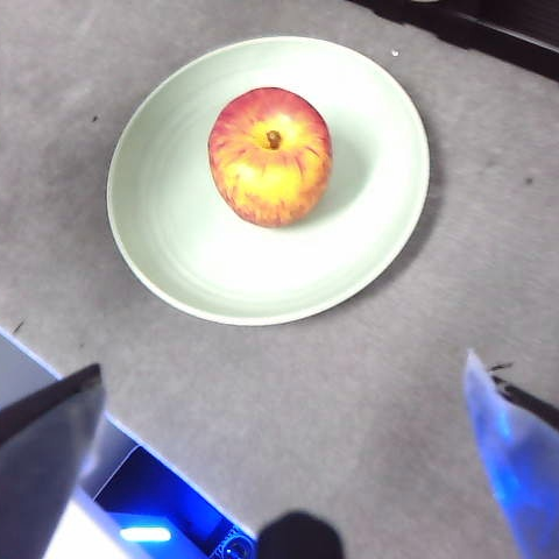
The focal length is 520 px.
Operator: Is a small cleared corner of the counter enough for the apple if it's enough for the pale green plate at (230, 270)?
Robot: yes
Operator: If the pale green plate at (230, 270) were tagged 'large' and the apple tagged 'small', would the tags be wrong?
Robot: no
